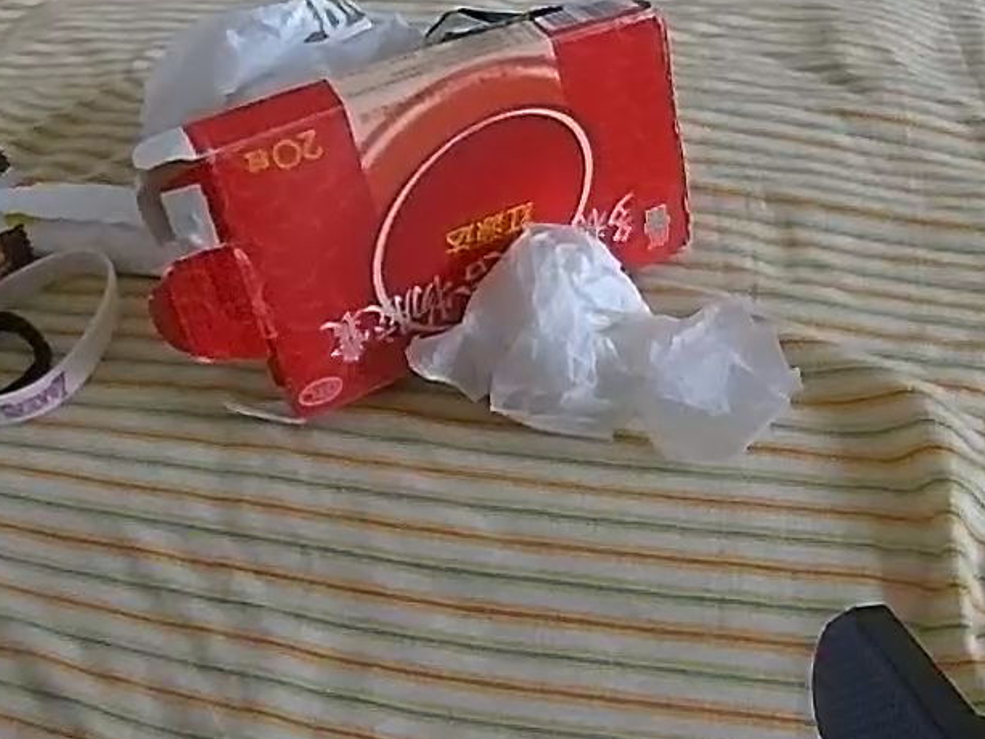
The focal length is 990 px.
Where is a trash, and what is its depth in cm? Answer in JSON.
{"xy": [558, 342], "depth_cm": 23.7}
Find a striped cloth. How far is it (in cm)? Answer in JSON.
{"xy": [415, 669], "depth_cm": 21.6}
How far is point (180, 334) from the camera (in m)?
0.24
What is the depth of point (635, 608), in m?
0.22
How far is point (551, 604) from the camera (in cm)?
22.2
